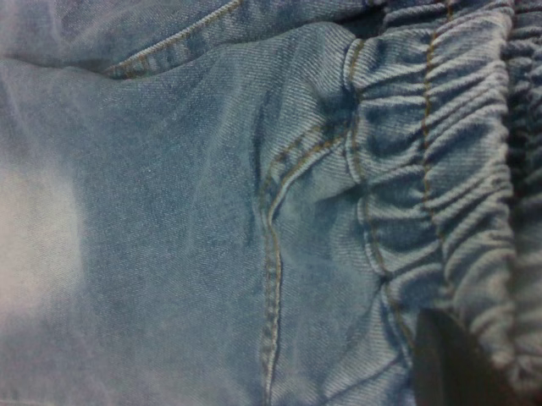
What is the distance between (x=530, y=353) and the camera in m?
0.11

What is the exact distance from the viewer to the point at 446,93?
0.475ft

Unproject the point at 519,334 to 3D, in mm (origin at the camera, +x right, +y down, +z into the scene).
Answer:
(54, 27, 111)

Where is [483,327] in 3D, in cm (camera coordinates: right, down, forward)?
(5.2, 2.9, 12.5)

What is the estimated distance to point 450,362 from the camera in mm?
98

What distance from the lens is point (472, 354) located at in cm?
10.2

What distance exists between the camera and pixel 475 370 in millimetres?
96

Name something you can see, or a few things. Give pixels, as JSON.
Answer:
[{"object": "gathered waistband", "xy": [448, 169]}]

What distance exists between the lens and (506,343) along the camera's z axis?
4.47 inches

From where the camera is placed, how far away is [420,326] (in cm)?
11.8

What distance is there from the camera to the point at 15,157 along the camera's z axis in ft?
0.98
